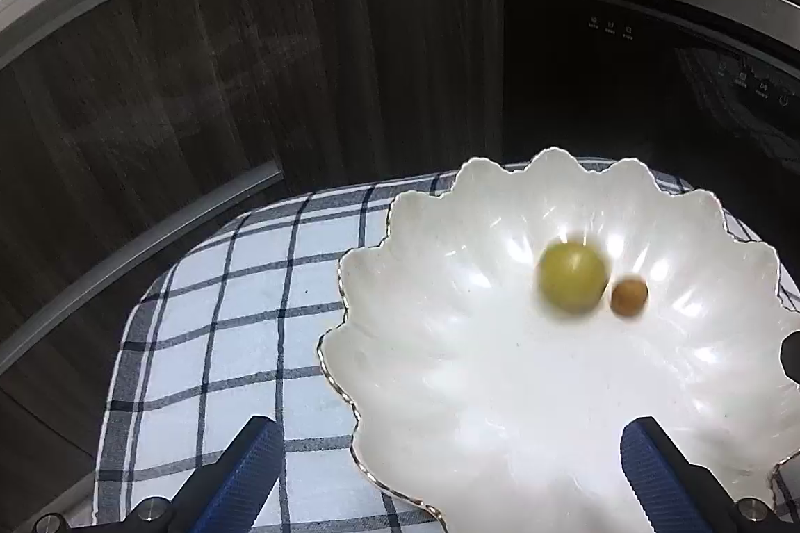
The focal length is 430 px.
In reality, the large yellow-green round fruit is 5cm wide.
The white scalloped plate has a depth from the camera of 25cm.
